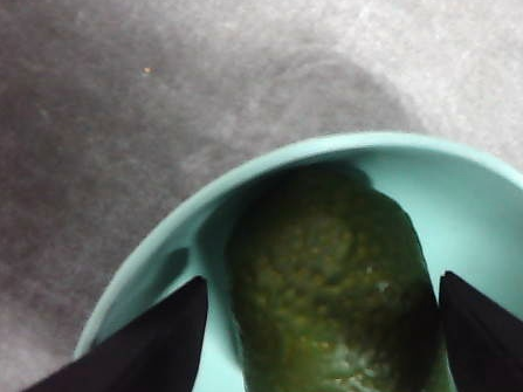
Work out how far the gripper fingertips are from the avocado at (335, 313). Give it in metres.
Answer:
Approx. 0.02 m
